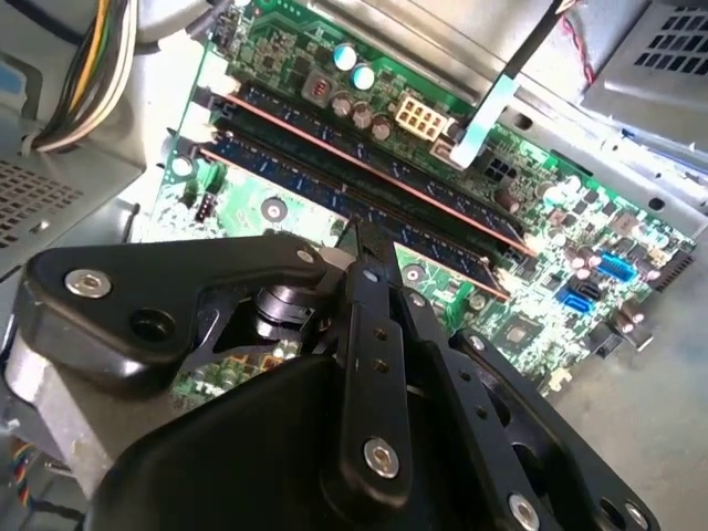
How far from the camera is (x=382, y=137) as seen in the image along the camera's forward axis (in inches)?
6.83

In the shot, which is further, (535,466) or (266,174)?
(266,174)

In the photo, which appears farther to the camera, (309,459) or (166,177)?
(166,177)

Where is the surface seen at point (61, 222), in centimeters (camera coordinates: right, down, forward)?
(-9.6, -1.4, 14.3)

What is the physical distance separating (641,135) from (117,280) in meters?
0.176

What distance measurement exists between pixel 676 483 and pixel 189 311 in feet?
0.719

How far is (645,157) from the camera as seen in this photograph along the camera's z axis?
0.209 m

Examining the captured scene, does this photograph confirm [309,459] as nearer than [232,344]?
Yes

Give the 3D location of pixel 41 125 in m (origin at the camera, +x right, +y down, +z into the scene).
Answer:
(-0.133, -0.059, 0.185)

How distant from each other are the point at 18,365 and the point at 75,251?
0.020 metres

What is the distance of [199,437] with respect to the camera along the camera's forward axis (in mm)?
60

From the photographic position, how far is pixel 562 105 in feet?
0.641

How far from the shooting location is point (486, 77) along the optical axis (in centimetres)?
18.8

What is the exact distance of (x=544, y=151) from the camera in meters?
0.191

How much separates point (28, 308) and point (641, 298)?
0.858 feet

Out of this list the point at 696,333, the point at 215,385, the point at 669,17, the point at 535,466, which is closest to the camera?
the point at 535,466

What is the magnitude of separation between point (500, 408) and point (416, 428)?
33 millimetres

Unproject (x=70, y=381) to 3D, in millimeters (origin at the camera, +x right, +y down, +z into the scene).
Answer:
(-41, 17, 64)

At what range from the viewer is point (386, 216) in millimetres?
185

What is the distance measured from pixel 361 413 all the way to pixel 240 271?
0.040m

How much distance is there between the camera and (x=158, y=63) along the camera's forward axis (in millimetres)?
176

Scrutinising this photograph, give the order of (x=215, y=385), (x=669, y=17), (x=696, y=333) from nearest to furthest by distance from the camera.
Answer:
(x=669, y=17), (x=696, y=333), (x=215, y=385)

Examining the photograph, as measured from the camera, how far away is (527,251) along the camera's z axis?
0.180 m
